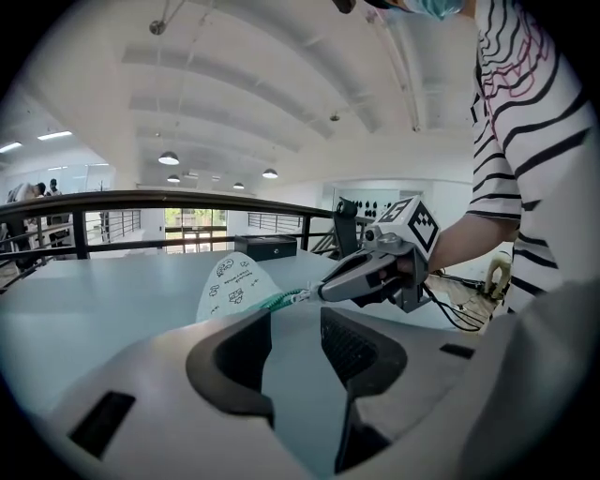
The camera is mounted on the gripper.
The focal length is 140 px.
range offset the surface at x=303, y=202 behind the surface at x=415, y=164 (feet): 8
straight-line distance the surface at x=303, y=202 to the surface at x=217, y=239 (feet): 16
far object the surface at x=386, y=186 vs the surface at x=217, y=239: surface at x=386, y=186
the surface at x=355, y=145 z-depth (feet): 12
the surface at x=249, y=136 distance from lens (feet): 13
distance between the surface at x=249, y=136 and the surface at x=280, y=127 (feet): 3
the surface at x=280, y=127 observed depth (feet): 12
